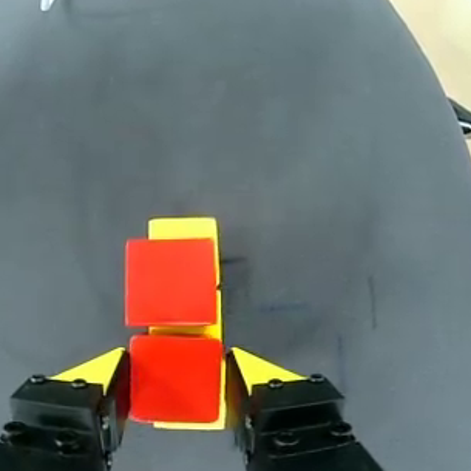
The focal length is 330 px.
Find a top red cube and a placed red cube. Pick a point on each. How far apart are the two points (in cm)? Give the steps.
Top red cube: pixel (170, 275), depth ≈ 10.9 cm
Placed red cube: pixel (173, 368), depth ≈ 11.3 cm
Gap across the image ≈ 3.6 cm
Depth gap = 11.3 - 10.9 = 0.4 cm
Total distance = √(gap across the image² + depth gap²) = √(3.6² + 0.4²) = 3.6 cm
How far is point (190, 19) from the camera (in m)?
0.300
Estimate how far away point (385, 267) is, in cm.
22.8
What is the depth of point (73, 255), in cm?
23.2
